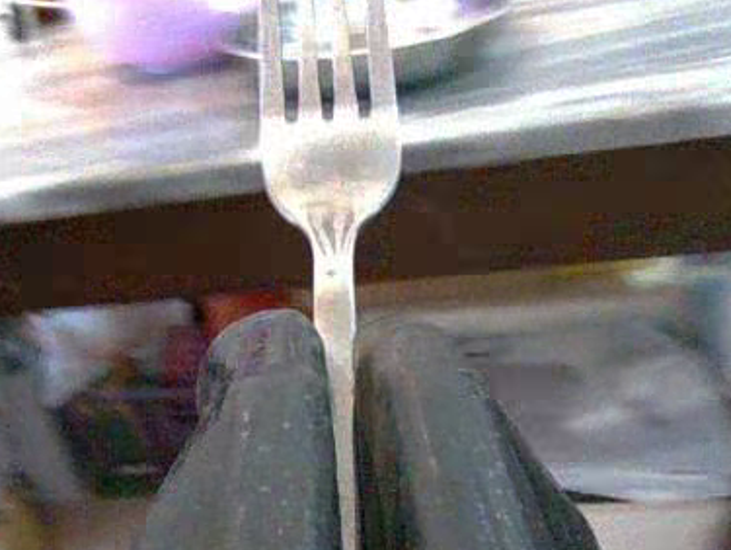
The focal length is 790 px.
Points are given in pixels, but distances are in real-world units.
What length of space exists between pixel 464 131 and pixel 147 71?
0.239m

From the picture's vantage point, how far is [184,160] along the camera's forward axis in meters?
0.377

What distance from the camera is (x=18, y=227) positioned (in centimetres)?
39.9

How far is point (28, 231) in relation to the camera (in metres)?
0.401

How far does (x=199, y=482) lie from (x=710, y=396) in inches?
35.04

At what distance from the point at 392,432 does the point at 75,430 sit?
1148 mm

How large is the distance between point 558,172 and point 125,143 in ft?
0.708

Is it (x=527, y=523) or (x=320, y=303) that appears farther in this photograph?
(x=320, y=303)

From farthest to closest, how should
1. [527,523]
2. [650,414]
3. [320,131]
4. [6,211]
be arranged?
1. [650,414]
2. [6,211]
3. [320,131]
4. [527,523]

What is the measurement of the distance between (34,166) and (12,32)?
0.343m

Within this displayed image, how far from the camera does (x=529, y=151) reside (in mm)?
372

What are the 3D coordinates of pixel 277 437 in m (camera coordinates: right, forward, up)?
(-0.008, 0.068, -0.014)

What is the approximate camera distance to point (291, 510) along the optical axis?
0.061 metres

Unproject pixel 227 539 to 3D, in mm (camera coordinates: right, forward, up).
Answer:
(-10, 59, -20)

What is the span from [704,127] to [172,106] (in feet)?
0.885

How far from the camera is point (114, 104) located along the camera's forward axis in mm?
470

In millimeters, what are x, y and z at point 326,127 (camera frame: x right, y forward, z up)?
(-7, 135, 25)

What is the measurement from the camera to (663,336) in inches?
36.59

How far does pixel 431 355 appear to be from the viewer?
0.275 ft

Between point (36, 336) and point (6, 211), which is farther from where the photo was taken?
point (36, 336)

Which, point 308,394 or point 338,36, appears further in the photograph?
point 338,36

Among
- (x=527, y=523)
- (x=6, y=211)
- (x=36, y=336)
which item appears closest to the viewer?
(x=527, y=523)

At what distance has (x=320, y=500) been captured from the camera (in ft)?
0.209
